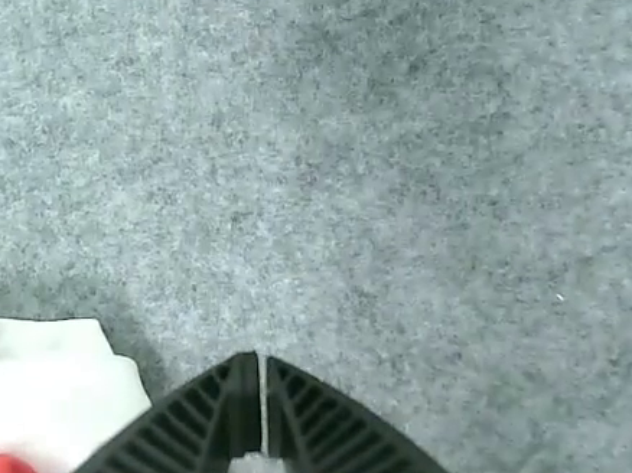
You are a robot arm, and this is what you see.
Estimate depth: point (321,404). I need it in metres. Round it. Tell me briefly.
The depth of point (321,404) is 0.11 m.
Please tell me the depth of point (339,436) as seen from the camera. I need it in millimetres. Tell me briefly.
The z-distance from the camera to point (339,436) is 104 mm.
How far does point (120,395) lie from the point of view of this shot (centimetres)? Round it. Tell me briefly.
The distance from the camera to point (120,395) is 21 cm.
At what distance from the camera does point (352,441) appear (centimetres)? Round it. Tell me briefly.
In this image, the depth of point (352,441) is roughly 10 cm.
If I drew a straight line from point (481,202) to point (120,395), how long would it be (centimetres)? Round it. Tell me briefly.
In the real scene, point (481,202) and point (120,395) are separated by 14 cm, point to point.
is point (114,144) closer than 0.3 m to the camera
yes
